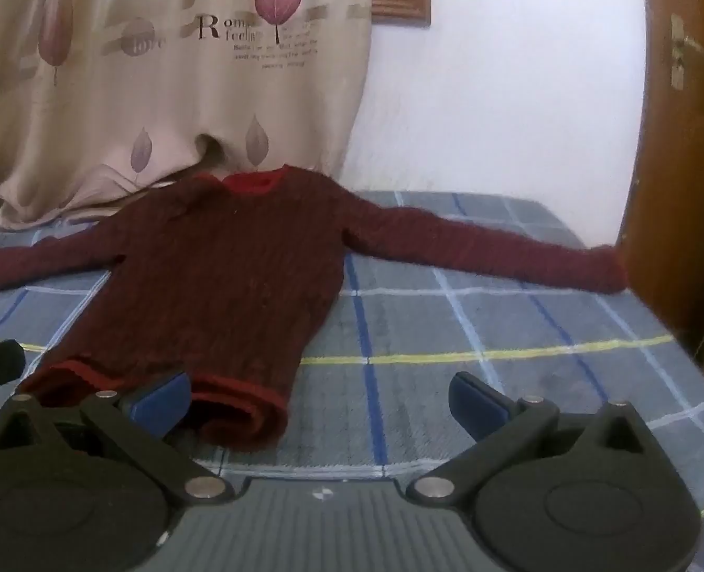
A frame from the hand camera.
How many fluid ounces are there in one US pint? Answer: 16 fluid ounces
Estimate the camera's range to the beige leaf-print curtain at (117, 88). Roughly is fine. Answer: 57 cm.
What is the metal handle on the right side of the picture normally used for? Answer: Opening and closing a door
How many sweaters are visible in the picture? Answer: There is one sweater.
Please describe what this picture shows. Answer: A dark red long-sleeved sweater is spread out on a blue-grey plaid surface in front of a beige curtain and a white wall, with a gripper in the foreground.
